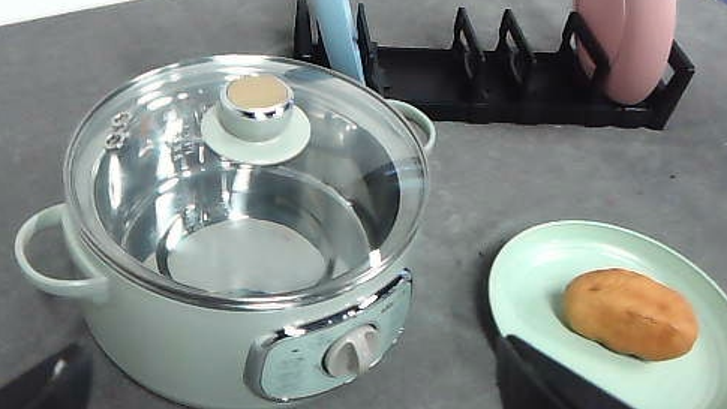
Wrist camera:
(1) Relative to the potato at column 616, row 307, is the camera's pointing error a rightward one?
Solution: no
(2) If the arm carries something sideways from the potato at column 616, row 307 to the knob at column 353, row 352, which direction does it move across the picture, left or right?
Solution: left
